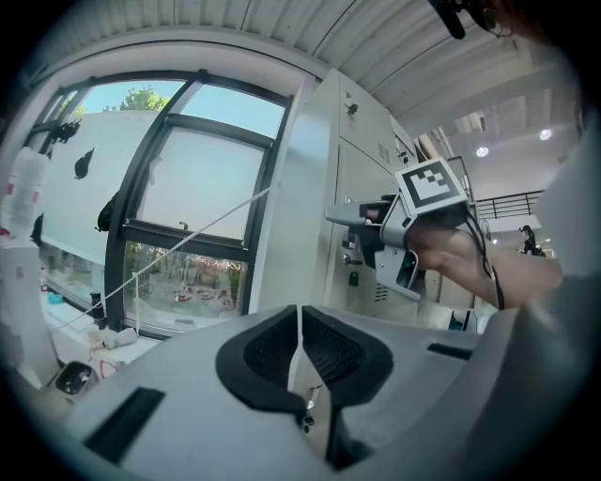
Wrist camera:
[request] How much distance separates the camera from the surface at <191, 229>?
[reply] 77.4 cm
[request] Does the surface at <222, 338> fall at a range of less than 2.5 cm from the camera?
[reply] no
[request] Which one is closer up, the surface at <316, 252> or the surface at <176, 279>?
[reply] the surface at <316, 252>
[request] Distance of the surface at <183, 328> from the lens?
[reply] 76.7 cm
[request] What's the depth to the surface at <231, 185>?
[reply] 89.7 cm
